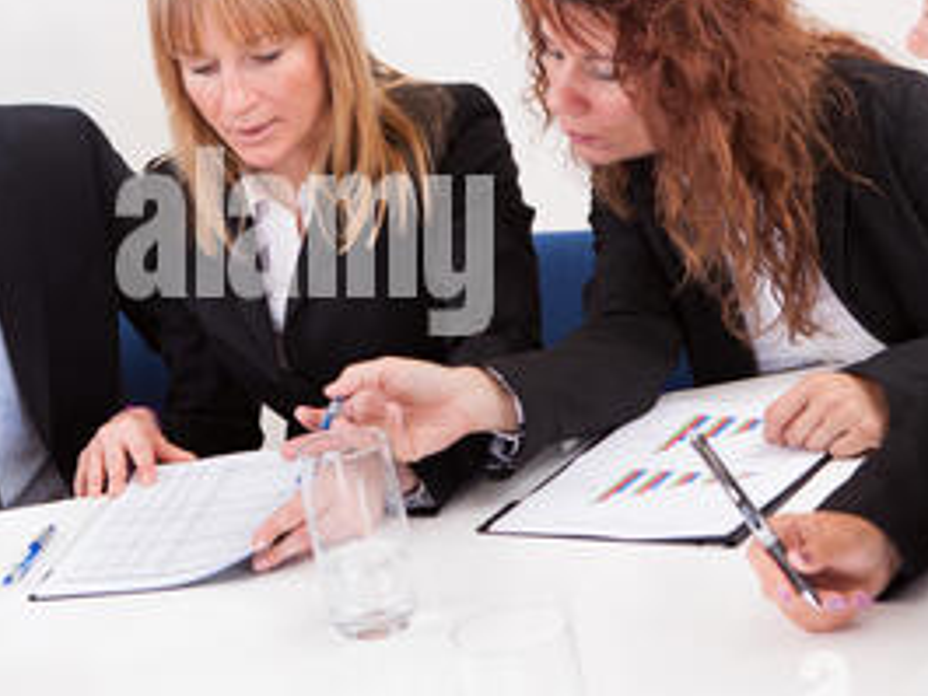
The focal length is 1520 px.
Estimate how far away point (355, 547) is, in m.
1.328
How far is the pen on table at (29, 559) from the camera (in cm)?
166.6
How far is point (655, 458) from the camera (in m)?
1.535
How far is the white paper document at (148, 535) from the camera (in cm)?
163.7
